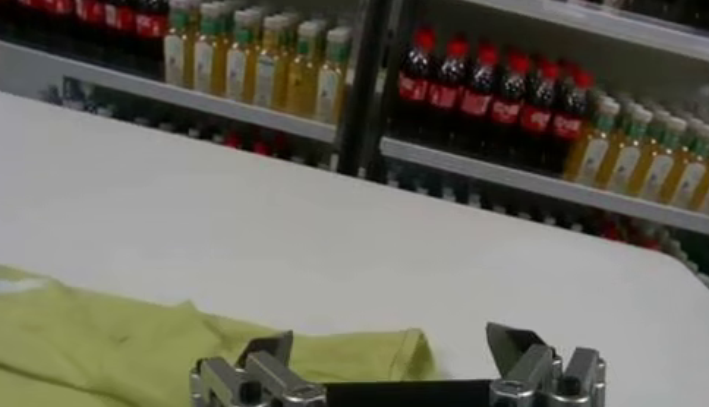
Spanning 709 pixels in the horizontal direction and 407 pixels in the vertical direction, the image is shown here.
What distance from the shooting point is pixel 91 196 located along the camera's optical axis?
0.473 metres

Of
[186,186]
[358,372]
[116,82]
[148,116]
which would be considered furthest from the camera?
[148,116]

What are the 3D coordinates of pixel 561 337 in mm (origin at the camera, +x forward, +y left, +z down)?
(403, -179, 116)

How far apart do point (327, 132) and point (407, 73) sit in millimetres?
225

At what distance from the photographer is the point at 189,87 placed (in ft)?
3.910

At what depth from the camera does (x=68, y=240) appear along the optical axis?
1.311 feet

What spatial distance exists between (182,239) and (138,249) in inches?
1.51

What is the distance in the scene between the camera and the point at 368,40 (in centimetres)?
97.7

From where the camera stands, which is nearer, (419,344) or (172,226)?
(419,344)

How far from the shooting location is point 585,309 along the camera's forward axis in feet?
1.485

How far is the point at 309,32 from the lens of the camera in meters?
1.122

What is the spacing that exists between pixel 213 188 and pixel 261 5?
3.177 feet

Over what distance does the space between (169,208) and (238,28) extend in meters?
0.769

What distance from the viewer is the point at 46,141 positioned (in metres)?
0.569

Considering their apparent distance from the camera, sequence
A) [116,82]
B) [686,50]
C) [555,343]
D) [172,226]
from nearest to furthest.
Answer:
[555,343], [172,226], [686,50], [116,82]

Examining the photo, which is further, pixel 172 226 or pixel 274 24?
pixel 274 24

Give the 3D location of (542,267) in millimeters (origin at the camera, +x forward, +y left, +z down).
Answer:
(518, -207, 70)

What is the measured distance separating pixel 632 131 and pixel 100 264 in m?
1.090

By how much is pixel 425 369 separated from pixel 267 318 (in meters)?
0.120

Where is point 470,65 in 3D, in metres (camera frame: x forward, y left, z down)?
(1.108, -0.265, -0.312)

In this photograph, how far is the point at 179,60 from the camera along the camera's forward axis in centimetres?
116.7

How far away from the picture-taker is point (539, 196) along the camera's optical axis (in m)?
1.362

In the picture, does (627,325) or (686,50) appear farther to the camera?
(686,50)
